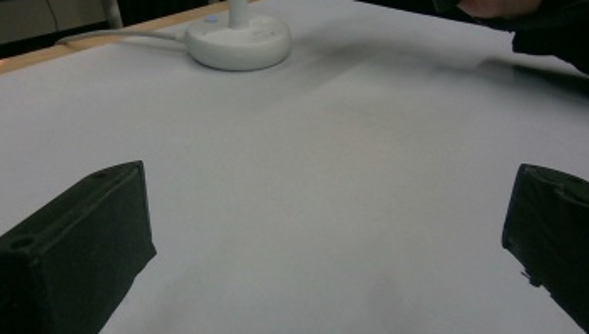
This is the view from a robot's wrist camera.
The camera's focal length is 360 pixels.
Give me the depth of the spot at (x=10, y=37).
around 163.2 centimeters

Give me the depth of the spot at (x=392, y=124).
around 31.1 centimeters

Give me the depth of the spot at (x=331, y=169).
around 26.1 centimeters

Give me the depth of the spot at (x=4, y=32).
around 160.7 centimeters

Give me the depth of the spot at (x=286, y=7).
around 57.6 centimeters

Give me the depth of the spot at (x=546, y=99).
around 35.6 centimeters

